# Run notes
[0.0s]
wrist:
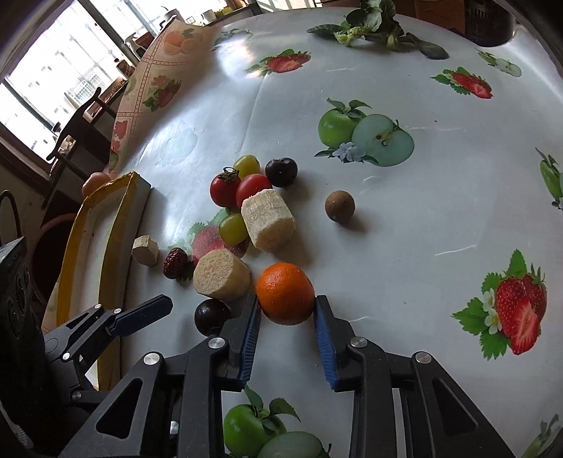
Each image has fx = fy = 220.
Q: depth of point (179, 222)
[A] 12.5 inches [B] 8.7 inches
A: B
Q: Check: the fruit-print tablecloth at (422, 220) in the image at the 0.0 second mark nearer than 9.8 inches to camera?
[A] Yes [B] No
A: A
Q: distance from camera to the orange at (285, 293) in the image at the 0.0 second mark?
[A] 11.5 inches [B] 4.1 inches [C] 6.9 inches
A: B
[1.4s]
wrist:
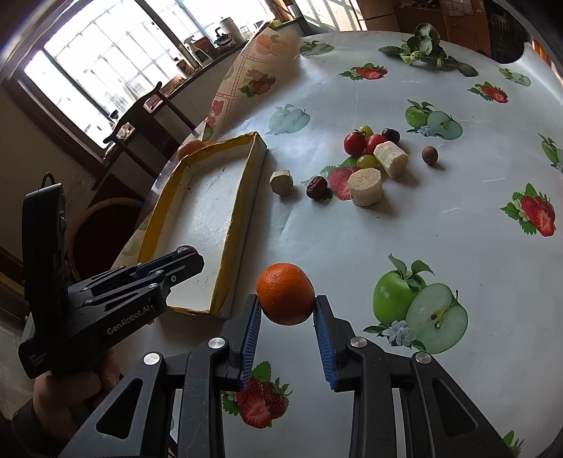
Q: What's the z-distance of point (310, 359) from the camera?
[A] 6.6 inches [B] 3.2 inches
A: A
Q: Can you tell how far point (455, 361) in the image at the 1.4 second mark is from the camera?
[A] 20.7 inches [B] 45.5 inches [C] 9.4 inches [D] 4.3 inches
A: D
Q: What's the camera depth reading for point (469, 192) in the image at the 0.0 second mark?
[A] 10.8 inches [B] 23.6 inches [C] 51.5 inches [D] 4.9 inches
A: D
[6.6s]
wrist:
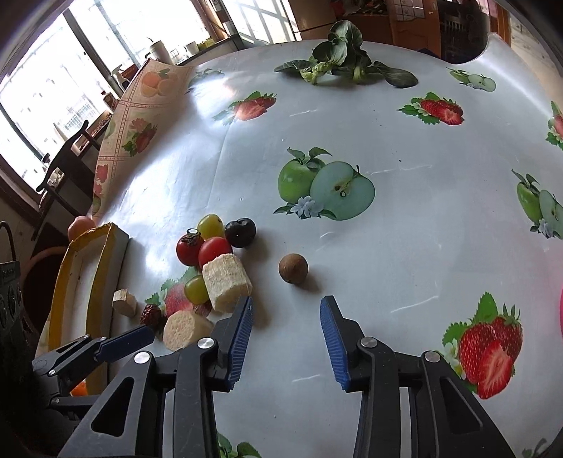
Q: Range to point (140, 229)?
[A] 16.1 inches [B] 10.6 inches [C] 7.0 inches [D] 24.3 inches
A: B
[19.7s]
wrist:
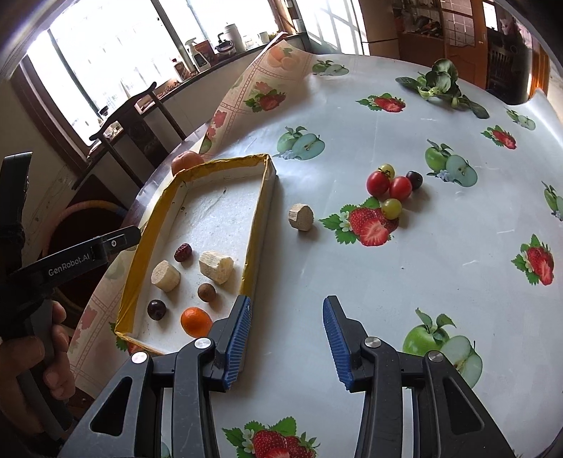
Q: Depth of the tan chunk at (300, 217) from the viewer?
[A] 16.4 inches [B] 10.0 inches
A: B
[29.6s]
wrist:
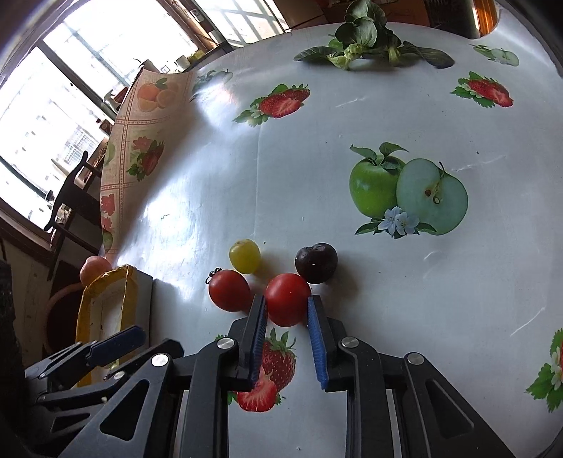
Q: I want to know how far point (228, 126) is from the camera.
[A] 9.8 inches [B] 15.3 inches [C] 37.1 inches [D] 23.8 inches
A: A
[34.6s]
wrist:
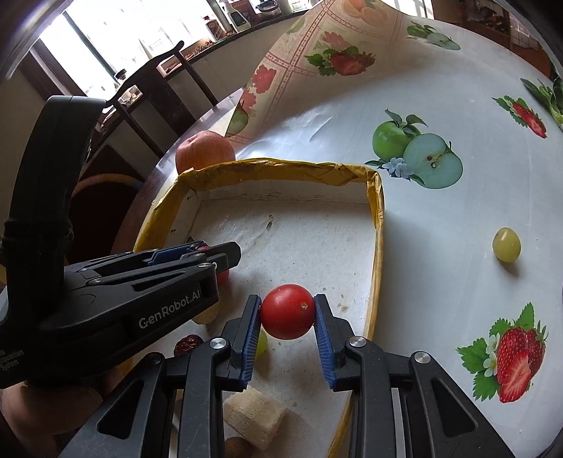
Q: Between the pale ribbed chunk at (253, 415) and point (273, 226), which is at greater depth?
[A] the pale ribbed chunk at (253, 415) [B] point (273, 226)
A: B
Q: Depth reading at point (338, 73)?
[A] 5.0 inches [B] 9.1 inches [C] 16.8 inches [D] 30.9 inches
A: B
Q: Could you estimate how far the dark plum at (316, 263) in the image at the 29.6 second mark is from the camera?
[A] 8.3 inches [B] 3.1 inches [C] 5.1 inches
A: C
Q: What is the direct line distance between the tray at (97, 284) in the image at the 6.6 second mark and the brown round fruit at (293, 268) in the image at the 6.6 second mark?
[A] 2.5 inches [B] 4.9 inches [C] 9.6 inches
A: C
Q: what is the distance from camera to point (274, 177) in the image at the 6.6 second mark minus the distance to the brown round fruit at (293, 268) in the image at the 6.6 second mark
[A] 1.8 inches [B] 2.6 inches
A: B
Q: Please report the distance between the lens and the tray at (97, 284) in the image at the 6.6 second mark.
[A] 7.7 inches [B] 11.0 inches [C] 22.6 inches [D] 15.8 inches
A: A
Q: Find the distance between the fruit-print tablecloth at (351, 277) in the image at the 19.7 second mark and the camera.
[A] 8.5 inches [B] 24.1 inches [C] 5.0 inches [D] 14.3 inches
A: A
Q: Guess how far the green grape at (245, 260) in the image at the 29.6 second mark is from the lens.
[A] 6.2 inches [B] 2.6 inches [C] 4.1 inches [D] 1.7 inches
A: A
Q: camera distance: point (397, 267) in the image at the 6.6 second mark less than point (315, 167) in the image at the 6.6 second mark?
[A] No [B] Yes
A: B
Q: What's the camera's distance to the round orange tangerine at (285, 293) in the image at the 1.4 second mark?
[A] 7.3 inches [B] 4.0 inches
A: B
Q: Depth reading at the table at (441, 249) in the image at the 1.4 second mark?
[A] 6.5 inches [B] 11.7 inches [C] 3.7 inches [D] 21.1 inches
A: A
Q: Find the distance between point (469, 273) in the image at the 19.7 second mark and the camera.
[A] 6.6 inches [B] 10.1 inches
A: A
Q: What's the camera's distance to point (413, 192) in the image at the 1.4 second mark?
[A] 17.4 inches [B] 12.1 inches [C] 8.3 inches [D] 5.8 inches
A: C
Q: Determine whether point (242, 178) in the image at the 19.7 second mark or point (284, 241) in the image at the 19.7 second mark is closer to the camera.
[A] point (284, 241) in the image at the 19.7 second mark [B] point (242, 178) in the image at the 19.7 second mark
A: A
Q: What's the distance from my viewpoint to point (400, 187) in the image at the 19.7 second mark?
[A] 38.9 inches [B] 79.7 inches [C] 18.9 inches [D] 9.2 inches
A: D
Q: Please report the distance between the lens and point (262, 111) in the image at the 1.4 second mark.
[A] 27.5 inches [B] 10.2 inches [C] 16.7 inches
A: C
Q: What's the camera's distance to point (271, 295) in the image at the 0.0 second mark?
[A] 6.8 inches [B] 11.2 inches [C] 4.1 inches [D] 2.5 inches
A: C
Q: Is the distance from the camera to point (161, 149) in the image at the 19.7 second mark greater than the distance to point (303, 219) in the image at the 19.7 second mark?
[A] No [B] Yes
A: B
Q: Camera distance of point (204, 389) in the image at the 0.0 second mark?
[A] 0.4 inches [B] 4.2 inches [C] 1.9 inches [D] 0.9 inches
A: C
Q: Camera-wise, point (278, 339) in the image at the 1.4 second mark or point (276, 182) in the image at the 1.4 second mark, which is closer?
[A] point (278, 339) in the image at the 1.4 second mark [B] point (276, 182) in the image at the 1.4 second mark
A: A
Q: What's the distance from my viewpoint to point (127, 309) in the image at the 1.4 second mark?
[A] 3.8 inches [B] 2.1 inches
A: A
